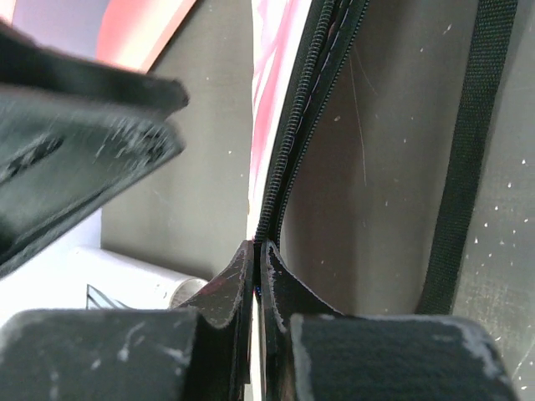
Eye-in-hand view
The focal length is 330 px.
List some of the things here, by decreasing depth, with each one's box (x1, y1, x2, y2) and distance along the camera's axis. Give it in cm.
1. pink object: [96, 0, 196, 72]; 49.9 cm
2. white cylinder: [68, 247, 207, 309]; 47.1 cm
3. black strap: [416, 0, 517, 314]; 19.9 cm

